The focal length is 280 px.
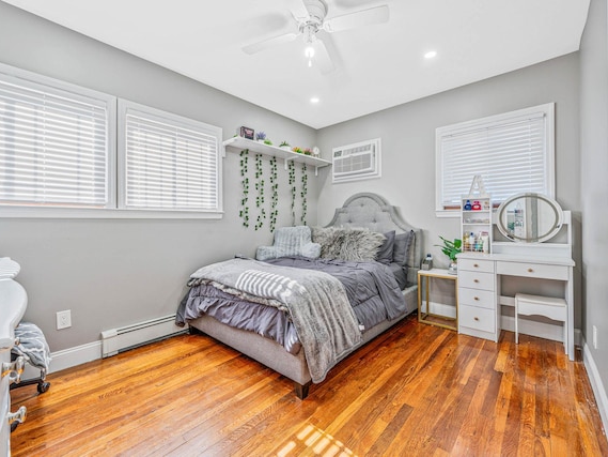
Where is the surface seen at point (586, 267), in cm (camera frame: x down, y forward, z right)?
(31, 230, 225)

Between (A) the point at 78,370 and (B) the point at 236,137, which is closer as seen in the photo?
(A) the point at 78,370

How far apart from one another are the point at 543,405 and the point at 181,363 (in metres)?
2.49

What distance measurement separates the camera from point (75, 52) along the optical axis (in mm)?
2209

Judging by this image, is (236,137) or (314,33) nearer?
(314,33)

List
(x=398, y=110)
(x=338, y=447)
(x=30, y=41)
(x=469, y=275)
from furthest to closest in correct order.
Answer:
1. (x=398, y=110)
2. (x=469, y=275)
3. (x=30, y=41)
4. (x=338, y=447)

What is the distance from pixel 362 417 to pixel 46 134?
2.91 m

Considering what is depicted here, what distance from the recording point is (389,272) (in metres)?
2.94

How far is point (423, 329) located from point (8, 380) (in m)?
3.07

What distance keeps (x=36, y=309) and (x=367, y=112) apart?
13.1 ft

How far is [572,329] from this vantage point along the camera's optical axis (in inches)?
90.8

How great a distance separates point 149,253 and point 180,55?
1.82 m

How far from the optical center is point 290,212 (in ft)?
13.3

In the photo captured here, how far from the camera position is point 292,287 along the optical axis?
1.95 meters

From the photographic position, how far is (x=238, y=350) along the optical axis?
232 cm

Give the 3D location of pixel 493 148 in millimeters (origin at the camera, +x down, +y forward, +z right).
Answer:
(-839, 2997, 1975)

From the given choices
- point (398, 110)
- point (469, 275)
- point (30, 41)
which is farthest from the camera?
point (398, 110)

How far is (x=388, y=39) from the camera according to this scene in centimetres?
231

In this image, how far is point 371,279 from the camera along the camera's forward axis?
2.64 metres

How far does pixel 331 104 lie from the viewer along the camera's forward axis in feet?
11.8

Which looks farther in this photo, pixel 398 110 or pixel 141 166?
pixel 398 110

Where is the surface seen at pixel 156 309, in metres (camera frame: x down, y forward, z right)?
(0.77, 2.66, -1.40)

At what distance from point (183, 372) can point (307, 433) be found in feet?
3.63
